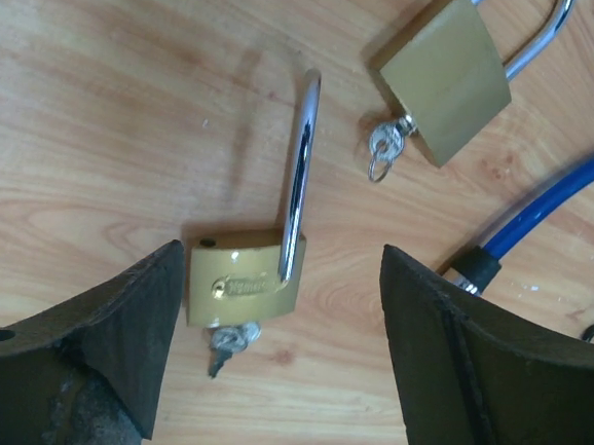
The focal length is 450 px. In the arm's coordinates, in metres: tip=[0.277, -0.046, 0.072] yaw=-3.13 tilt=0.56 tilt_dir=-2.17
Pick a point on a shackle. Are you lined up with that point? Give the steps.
Shackle: at (547, 38)
Going straight down, the gripper lands at: (233, 183)
Error right in the image ~ 0.159 m
Error up in the image ~ 0.061 m
Image right, in the arm's axes = (cos(yaw), sin(yaw)) = (cos(-3.13), sin(-3.13)) = (-1.000, -0.012)
Image up, in the arm's axes = (-sin(yaw), cos(yaw)) = (0.012, -1.000)
Move = error right * image right + error up * image up = 0.159 * (-1.000, -0.012) + 0.061 * (0.012, -1.000) = (-0.158, -0.063) m
Goal = tip + move = (0.277, -0.046) + (-0.158, -0.063) = (0.119, -0.109) m
Distance to move = sqrt((-0.158)**2 + (-0.063)**2) = 0.170 m
Lined up (within 0.02 m)? 0.170 >= 0.02, so no
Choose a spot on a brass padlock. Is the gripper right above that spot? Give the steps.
Brass padlock: at (447, 75)
Going straight down, the gripper lands at: (233, 183)
Error right in the image ~ 0.095 m
Error up in the image ~ 0.047 m
Image right, in the arm's axes = (cos(yaw), sin(yaw)) = (cos(-3.13), sin(-3.13)) = (-1.000, -0.012)
Image up, in the arm's axes = (-sin(yaw), cos(yaw)) = (0.012, -1.000)
Move = error right * image right + error up * image up = 0.095 * (-1.000, -0.012) + 0.047 * (0.012, -1.000) = (-0.094, -0.048) m
Goal = tip + move = (0.277, -0.046) + (-0.094, -0.048) = (0.183, -0.094) m
Distance to move = sqrt((-0.094)**2 + (-0.048)**2) = 0.106 m
Lined up (within 0.02 m)? 0.106 >= 0.02, so no
